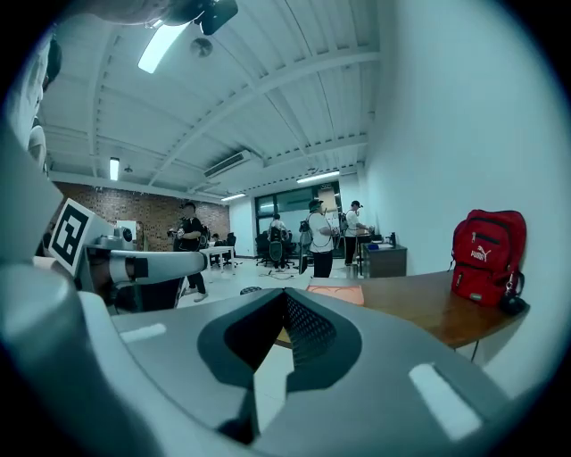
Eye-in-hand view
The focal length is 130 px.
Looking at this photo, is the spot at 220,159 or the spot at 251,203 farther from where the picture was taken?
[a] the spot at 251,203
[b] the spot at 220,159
[a] the spot at 251,203
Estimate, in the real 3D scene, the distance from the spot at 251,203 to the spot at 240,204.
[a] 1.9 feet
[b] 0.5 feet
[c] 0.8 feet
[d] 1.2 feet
[a] 1.9 feet
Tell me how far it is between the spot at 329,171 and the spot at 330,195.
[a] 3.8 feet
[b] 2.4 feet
[a] 3.8 feet
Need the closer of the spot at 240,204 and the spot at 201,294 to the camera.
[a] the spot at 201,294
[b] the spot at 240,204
[a] the spot at 201,294
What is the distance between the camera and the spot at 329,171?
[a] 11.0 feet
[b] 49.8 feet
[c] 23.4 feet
[a] 11.0 feet
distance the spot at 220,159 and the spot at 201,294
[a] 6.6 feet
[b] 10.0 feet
[b] 10.0 feet
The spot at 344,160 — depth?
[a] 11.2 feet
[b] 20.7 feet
[a] 11.2 feet
